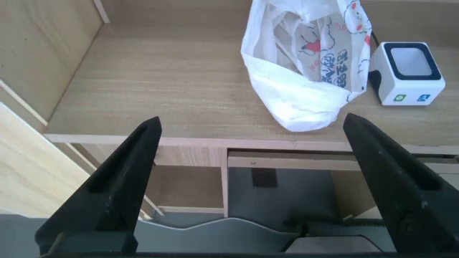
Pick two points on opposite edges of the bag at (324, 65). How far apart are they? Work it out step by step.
Real size ≈ 21.2 cm
Edges: (246, 65), (368, 65)
Size in the image = 368 − 246 = 122 px
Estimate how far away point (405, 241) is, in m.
0.082
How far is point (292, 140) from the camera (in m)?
0.403
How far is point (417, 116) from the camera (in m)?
0.443
